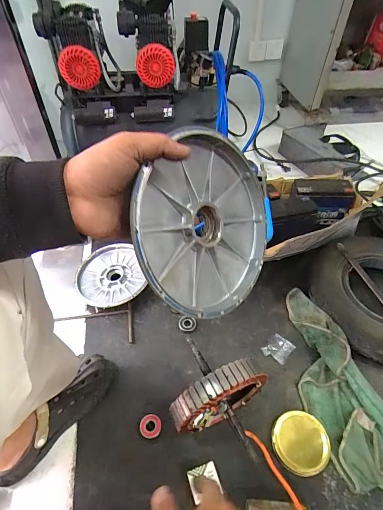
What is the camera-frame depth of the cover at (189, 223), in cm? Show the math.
Opposite edges: (198, 126), (198, 318)
Real span parallel to the image plane ≈ 24.1 cm
Apparent span = 318 − 126 = 192 px
Focal length ≈ 310 px
Distance = focal length × real span / apparent span = 310 × 24.1 / 192 = 38.9 cm
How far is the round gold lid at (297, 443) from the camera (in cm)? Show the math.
Opposite edges: (300, 410), (300, 477)
Real span parallel to the image plane ≈ 14.3 cm
Apparent span = 477 − 410 = 67 px
Distance = focal length × real span / apparent span = 310 × 14.3 / 67 = 66.2 cm
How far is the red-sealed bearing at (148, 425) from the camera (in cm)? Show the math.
Opposite edges: (150, 413), (150, 439)
Real span parallel to the image plane ≈ 5.7 cm
Apparent span = 439 − 413 = 26 px
Distance = focal length × real span / apparent span = 310 × 5.7 / 26 = 68.0 cm
